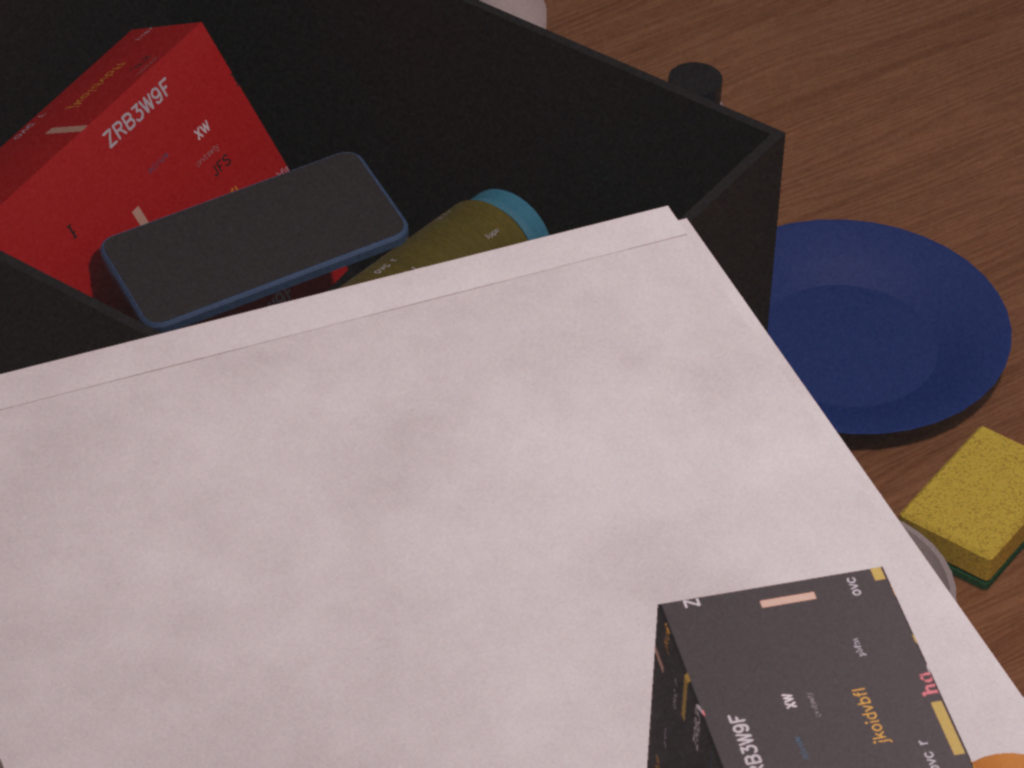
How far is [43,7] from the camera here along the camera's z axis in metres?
1.683

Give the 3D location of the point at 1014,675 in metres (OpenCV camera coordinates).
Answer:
(0.252, 0.146, 1.592)

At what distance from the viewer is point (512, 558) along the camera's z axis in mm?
962

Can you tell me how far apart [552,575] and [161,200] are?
728mm

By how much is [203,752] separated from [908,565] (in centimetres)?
22.2

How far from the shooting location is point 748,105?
193.5 centimetres

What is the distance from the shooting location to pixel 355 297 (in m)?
1.049

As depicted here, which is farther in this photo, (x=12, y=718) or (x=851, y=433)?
(x=851, y=433)

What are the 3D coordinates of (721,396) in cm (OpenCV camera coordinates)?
(6.7, 0.4, 101.7)

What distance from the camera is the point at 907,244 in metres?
1.812

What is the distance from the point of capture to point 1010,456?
1.673 m

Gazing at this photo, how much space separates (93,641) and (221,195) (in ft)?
2.478

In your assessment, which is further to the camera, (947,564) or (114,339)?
(947,564)

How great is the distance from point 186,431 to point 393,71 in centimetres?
72.2

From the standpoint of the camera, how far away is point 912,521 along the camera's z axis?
5.376 feet

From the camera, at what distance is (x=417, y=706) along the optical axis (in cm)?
91.7

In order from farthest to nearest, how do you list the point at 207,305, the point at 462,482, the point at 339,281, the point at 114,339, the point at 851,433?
1. the point at 339,281
2. the point at 851,433
3. the point at 207,305
4. the point at 114,339
5. the point at 462,482
